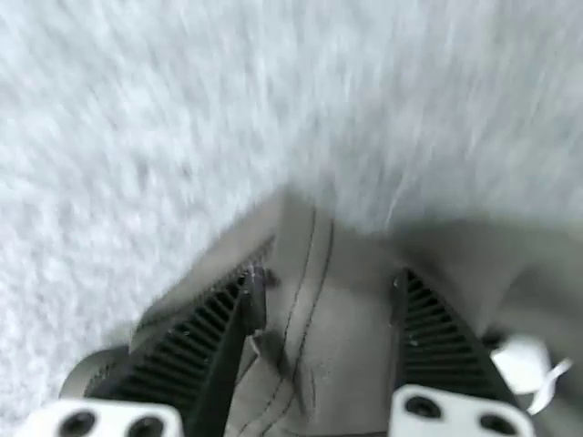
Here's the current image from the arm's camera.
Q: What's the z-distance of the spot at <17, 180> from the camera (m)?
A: 0.143
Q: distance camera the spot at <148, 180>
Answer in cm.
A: 14.4
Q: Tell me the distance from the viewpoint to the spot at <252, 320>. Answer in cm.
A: 12.2
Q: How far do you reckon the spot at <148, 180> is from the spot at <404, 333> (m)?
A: 0.097
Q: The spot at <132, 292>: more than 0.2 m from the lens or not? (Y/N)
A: N
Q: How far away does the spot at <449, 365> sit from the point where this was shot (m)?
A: 0.087
